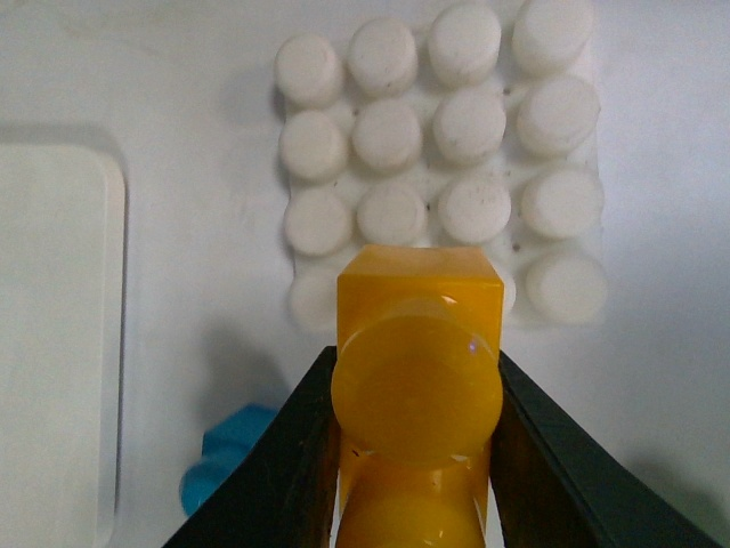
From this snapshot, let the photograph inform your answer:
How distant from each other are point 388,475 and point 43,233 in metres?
0.23

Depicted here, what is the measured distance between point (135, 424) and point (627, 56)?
0.936 feet

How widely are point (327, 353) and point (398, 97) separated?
0.13 m

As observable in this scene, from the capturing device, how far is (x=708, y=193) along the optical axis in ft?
0.57

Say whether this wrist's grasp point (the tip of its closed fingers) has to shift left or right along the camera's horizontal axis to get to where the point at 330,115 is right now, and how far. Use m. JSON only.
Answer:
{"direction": "left", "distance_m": 0.025}

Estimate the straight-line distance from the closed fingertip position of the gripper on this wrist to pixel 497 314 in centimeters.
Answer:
2.6

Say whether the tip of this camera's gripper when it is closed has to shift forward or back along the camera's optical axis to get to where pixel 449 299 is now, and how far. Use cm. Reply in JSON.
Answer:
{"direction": "back", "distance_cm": 1.8}

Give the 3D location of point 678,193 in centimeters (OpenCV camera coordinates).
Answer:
(12.2, -3.4, 17.5)

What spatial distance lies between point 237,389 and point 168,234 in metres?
0.09

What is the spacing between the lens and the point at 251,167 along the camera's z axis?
0.706ft

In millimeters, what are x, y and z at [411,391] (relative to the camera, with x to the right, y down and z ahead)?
(7, 17, 72)

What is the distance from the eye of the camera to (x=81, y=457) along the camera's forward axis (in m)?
0.23

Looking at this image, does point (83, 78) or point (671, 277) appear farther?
point (83, 78)

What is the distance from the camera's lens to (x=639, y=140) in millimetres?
177

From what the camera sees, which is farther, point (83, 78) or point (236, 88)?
point (83, 78)

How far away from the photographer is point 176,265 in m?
0.23

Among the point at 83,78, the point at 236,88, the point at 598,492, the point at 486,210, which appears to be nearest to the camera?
the point at 598,492

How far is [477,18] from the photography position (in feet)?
0.53

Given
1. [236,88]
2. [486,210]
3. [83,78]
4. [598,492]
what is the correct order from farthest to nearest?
1. [83,78]
2. [236,88]
3. [486,210]
4. [598,492]

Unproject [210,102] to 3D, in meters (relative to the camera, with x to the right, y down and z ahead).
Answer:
(-0.074, -0.086, 0.218)

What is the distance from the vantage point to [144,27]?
225 millimetres

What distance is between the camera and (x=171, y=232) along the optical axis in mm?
231

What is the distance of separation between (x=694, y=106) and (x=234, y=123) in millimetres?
193

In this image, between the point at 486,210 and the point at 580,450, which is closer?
the point at 580,450

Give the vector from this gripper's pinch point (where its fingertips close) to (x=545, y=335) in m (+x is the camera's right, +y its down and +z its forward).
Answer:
(0.065, 0.004, 0.087)

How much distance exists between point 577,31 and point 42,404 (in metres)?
0.29

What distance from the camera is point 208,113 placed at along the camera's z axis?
0.719 ft
